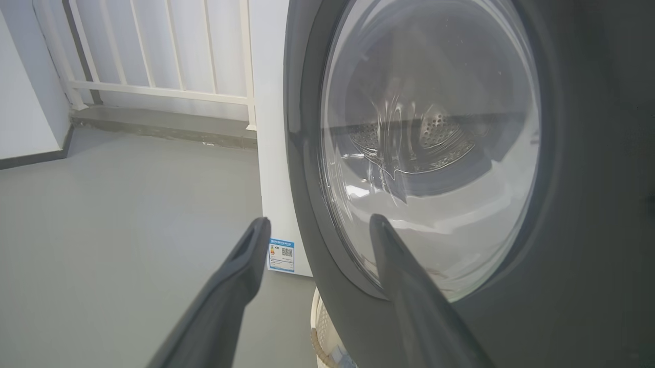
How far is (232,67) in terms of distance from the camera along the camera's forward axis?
3.819 ft

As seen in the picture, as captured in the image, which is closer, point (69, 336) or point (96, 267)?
point (69, 336)

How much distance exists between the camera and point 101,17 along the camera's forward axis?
111.3 cm

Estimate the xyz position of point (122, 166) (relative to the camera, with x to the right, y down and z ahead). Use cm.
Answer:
(-82.8, -4.8, 100.3)

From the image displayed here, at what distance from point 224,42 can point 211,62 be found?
0.115 meters

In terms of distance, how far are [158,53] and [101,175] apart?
628 mm

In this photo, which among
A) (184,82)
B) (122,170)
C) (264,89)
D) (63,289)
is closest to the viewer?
(264,89)

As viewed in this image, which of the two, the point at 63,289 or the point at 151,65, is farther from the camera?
the point at 151,65

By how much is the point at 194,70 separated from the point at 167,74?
0.152 meters

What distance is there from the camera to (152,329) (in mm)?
492

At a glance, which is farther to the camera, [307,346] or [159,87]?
[159,87]

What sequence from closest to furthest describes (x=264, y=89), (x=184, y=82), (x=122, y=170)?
1. (x=264, y=89)
2. (x=122, y=170)
3. (x=184, y=82)

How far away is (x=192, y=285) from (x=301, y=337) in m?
0.279

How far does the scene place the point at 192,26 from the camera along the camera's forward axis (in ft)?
3.581

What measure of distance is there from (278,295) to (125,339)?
0.303 m

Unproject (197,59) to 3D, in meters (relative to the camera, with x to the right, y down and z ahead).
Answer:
(-0.600, -0.557, 1.162)

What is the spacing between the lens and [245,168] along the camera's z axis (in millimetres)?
1068

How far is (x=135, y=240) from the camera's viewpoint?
0.682 m

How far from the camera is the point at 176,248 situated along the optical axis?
0.680 meters

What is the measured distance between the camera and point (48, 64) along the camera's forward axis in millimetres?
1108

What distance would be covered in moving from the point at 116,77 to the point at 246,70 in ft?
2.404

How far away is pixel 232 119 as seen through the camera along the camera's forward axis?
4.434 ft

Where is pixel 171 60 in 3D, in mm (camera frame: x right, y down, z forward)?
(-734, -565, 1176)
